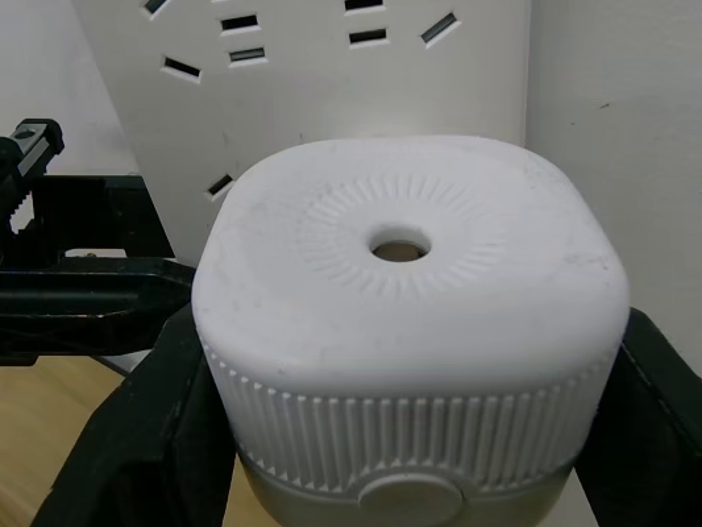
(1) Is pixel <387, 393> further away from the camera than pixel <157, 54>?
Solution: Nope.
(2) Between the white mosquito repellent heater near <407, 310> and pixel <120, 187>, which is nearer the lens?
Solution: The white mosquito repellent heater near <407, 310>.
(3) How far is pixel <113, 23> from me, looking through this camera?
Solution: Approx. 0.091 metres.
